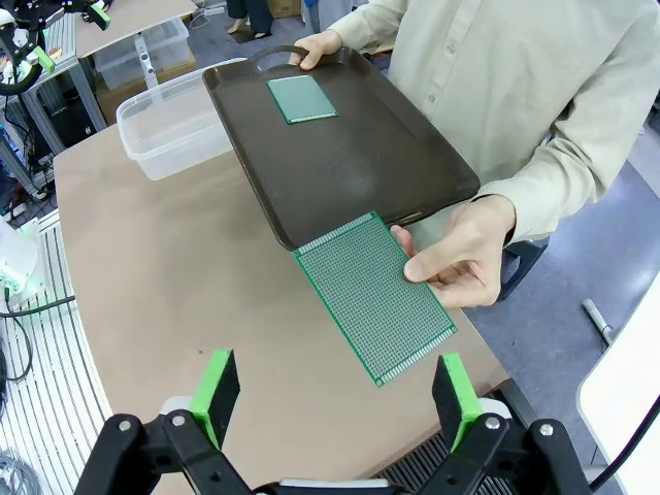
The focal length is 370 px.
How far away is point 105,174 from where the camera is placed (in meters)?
0.690

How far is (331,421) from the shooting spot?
1.692ft

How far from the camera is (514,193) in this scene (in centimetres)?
35.2

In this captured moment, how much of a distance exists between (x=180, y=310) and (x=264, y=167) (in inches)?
11.25

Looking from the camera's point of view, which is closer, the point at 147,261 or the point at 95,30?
the point at 147,261

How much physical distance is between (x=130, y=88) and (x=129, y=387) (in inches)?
69.52

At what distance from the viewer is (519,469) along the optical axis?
86 mm

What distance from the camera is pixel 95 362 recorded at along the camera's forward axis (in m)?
0.517

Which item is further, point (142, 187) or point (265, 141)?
point (142, 187)

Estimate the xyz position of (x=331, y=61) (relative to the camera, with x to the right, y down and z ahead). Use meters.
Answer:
(0.003, -0.358, 0.604)

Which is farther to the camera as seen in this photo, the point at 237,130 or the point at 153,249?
the point at 153,249

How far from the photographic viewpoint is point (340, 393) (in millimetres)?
537

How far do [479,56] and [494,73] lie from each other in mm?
35

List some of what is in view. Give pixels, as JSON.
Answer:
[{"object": "PCB", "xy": [372, 297]}]

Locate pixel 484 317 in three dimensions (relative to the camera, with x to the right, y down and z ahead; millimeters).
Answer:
(698, 262, 1560)

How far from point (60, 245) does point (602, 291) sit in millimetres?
2389

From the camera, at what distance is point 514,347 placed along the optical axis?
4.921 feet

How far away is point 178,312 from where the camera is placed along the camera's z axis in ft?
1.881
